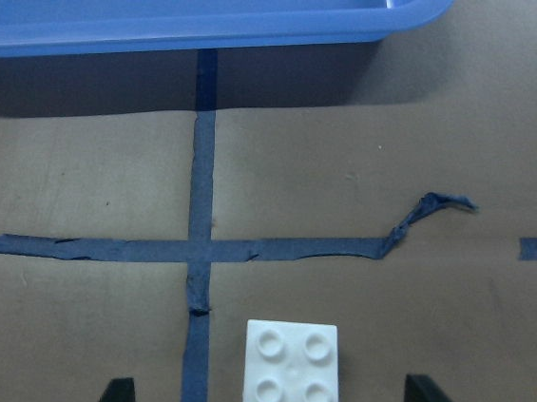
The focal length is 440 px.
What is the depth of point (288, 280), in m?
0.183
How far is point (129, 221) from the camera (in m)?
0.196
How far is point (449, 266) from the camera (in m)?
0.183
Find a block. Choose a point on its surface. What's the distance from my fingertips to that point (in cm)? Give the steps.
Where the fingertips would meet: at (267, 387), depth ≈ 16.0 cm
Block: at (291, 375), depth ≈ 15.1 cm
Forward = object depth - fingertip depth = 15.1 - 16.0 = -0.9 cm
Right of the fingertips ≈ 0.7 cm
Down from the fingertips ≈ -0.7 cm
Distance = √(forward² + right² + down²) = √((-0.9)² + 0.7² + (-0.7)²) = 1.3 cm
